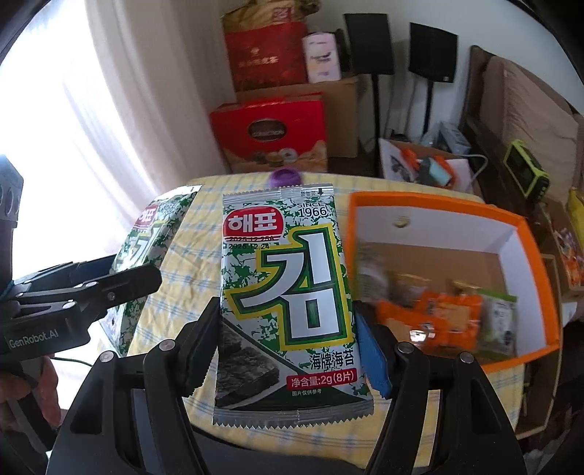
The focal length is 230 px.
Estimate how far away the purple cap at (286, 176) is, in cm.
20.0
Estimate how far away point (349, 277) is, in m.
0.168
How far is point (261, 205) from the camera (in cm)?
14.3
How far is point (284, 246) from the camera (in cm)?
12.6
